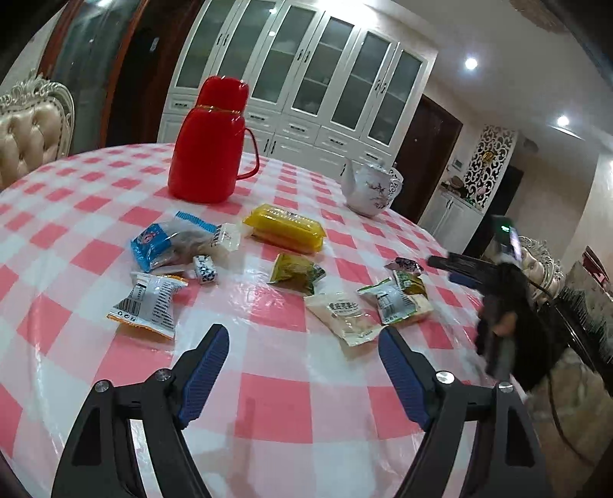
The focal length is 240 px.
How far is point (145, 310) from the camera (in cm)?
16.1
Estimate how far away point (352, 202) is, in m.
0.623
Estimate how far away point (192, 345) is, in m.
0.171
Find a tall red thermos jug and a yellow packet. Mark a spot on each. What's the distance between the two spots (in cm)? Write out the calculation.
Tall red thermos jug: at (205, 165), depth ≈ 35.2 cm
Yellow packet: at (279, 227), depth ≈ 33.2 cm
Gap across the image ≈ 17.5 cm
Depth gap = 35.2 − 33.2 = 2.0 cm
Straight-line distance = √(gap across the image² + depth gap²) = √(17.5² + 2.0²) = 17.6 cm
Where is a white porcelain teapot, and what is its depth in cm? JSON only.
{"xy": [369, 187], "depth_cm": 58.7}
